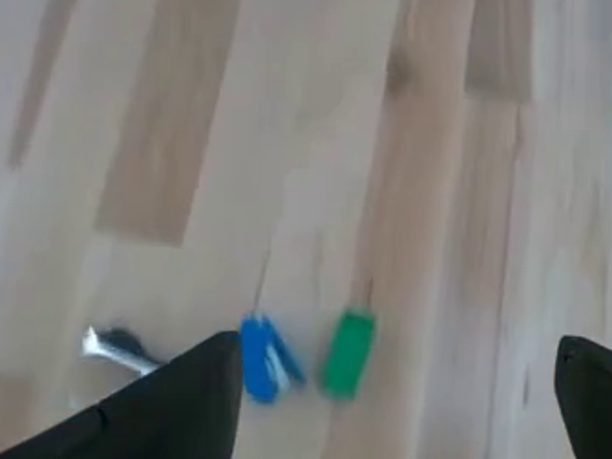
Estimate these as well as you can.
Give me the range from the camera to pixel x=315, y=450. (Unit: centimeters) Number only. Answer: 27.5
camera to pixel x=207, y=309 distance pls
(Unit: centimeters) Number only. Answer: 29.5
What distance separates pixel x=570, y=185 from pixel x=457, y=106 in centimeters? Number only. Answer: 7.5
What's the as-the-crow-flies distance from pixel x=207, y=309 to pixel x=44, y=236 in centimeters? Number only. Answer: 9.0
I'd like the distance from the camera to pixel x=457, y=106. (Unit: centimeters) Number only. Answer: 32.6
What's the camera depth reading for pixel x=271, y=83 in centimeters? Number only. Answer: 33.0
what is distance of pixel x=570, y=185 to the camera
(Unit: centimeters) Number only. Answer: 31.2
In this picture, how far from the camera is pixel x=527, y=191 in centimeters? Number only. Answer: 31.1
